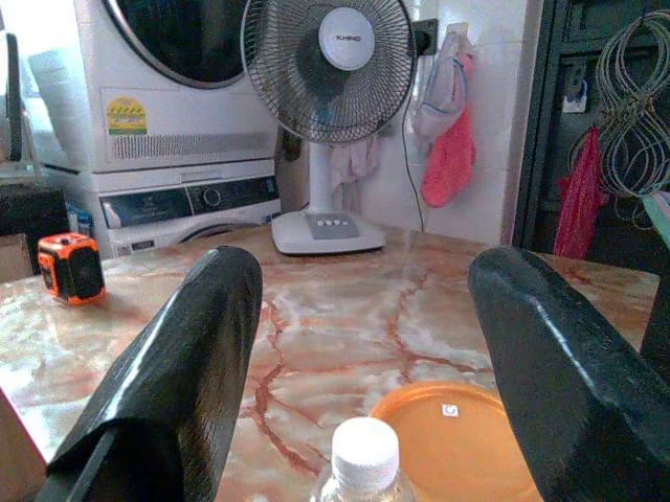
Between the spot at <49, 415> and the spot at <249, 350>, the lens is nearest to the spot at <249, 350>.
Going straight from the spot at <419, 191> to the spot at <155, 243> covers 678 mm.
Looking through the camera, the spot at <419, 191> is about 1122 mm away.
The spot at <550, 66> is at a depth of 953 mm.
From the camera's viewpoint, the farther of the spot at <401, 131> and the spot at <60, 237> is the spot at <401, 131>.
